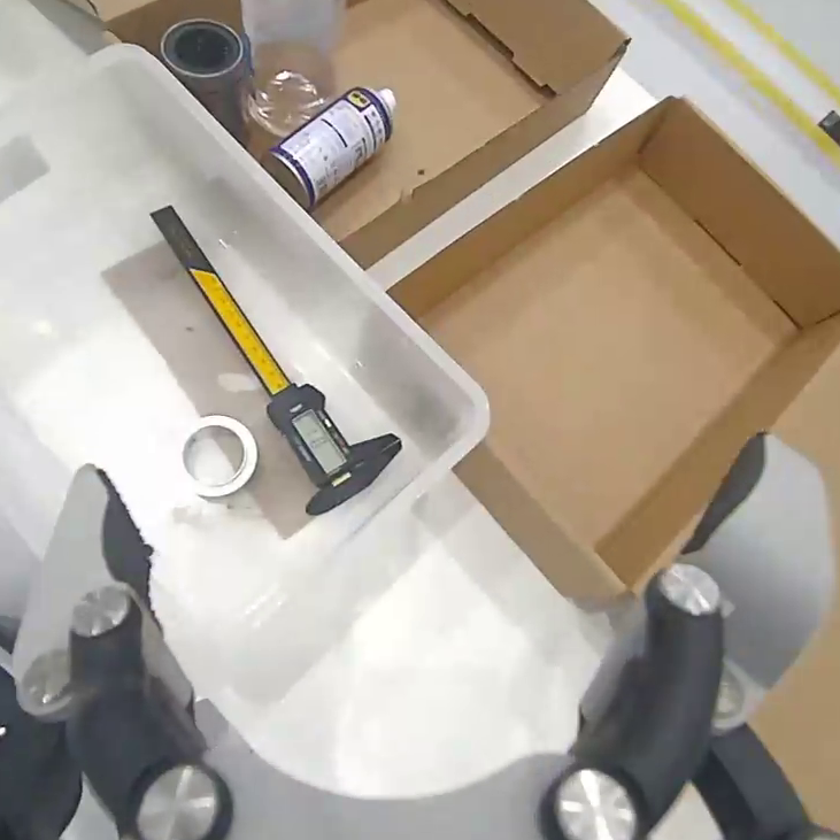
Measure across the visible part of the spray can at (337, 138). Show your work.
True size ≈ 4.2 cm
Endpoints: (317, 115), (360, 164)
Size in the image = √((360 − 317)² + (164 − 115)²) = 65 px
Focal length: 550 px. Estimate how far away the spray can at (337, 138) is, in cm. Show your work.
Depth = focal length × true size ÷ size in the image = 550 × 4.2 ÷ 65 = 35.5 cm
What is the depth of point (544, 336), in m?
0.40
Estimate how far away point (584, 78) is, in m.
0.40
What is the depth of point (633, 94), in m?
0.49
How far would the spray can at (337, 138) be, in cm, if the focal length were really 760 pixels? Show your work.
Depth = focal length × true size ÷ size in the image = 760 × 4.2 ÷ 65 = 49.1 cm
